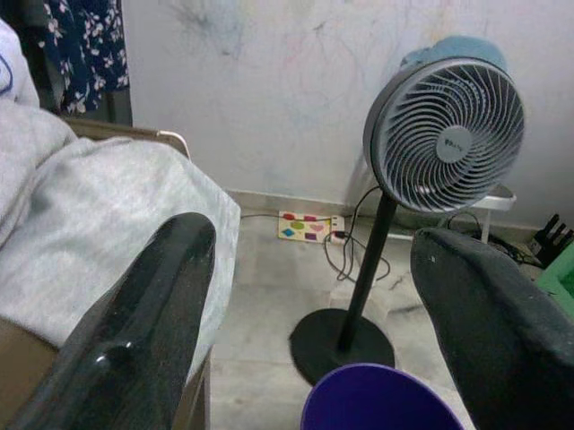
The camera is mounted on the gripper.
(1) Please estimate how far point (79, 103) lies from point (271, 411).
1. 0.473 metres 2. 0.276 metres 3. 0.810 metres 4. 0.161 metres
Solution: 3.
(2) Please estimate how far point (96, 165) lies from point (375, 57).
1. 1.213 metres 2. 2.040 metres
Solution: 1.
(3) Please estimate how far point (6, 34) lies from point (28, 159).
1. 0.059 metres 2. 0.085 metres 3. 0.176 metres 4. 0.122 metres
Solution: 3.
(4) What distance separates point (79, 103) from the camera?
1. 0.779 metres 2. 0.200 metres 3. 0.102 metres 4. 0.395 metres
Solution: 1.
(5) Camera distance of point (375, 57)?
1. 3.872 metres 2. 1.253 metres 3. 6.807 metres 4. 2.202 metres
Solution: 2.
